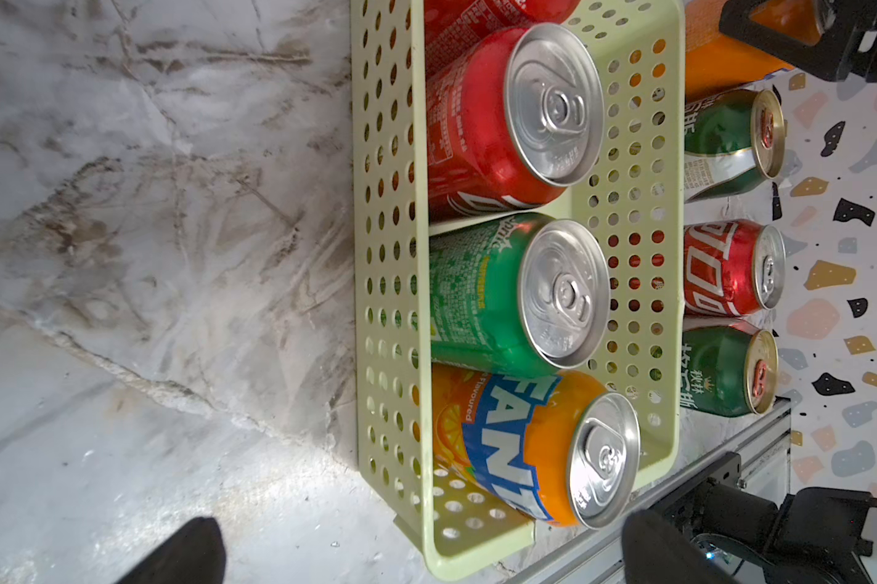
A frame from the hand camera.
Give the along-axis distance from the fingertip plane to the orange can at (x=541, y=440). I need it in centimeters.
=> About 6.4 centimeters, forward only.
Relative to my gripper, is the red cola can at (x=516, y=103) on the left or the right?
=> Right for the red cola can at (x=516, y=103).
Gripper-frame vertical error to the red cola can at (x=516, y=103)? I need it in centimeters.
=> Shift 8.0 centimeters up.
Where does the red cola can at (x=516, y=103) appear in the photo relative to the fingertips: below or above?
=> The red cola can at (x=516, y=103) appears above the fingertips in the photo.
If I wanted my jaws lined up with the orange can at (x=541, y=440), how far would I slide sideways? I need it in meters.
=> 0.048 meters to the right, approximately.
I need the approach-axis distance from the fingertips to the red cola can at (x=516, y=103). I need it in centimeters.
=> That'd be 9.7 centimeters.
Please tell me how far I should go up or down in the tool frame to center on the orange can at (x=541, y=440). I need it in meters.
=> It's 0.035 meters down.
